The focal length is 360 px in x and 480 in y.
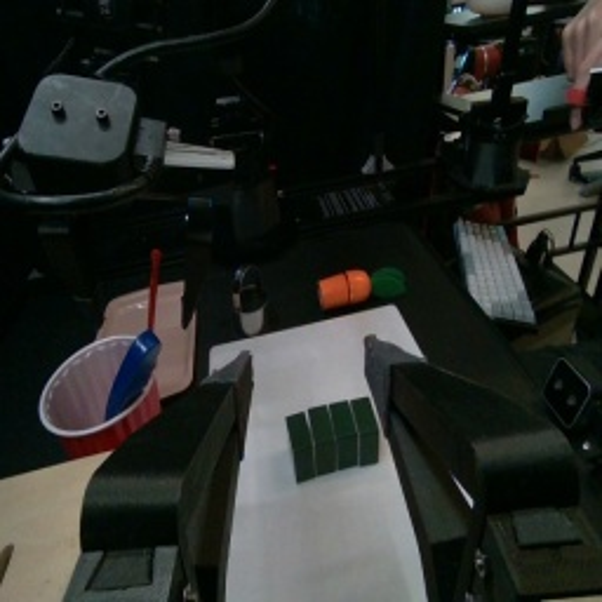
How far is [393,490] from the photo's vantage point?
1.237ft
